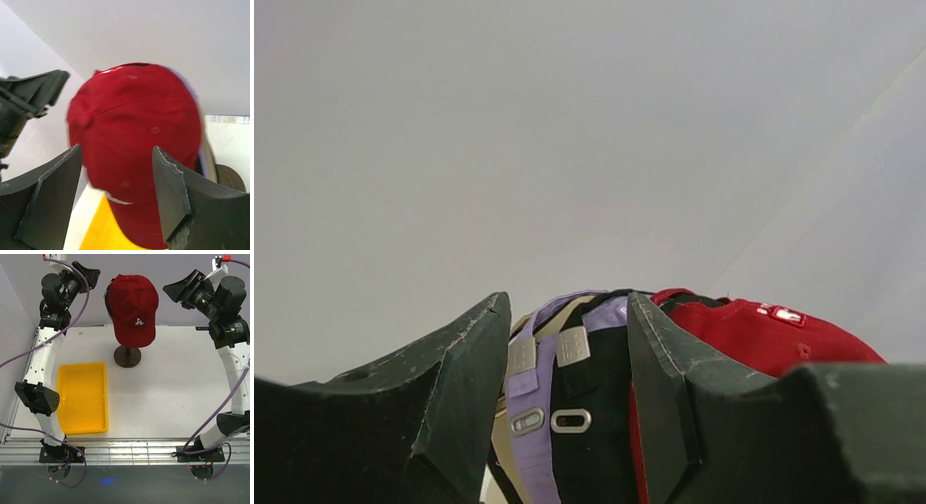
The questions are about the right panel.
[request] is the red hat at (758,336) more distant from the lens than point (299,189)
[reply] no
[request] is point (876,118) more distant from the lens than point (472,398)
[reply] yes
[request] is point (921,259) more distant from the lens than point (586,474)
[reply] yes
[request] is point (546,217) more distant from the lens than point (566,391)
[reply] yes
